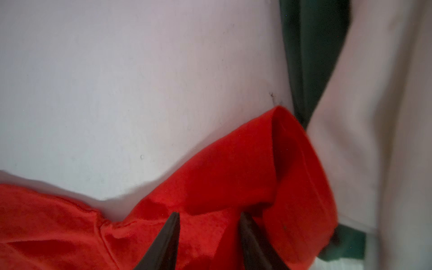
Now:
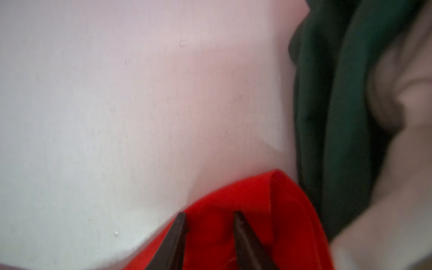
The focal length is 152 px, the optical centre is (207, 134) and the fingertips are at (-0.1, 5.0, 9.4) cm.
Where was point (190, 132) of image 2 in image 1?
[192, 65]
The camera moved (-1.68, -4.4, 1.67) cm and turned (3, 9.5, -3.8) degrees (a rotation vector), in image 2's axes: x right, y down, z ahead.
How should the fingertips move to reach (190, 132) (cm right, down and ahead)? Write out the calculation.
In image 1: (192, 65)
Lens distortion: small, but non-square pixels can throw off triangulation
Depth by eye ~ 10.1 cm
Right of the camera = (x - centre x) * depth / focal length = (190 - 207) * 10.1 / 152 = -1.1 cm
Down from the camera = (y - centre y) * depth / focal length = (132 - 134) * 10.1 / 152 = -0.1 cm
Offset = (right, down, depth) - fingertips = (-1.1, -0.1, 10.1) - (-0.1, 5.0, 9.4) = (-1.0, -5.1, 0.7) cm
If I closed now, would that point be between the fingertips? no
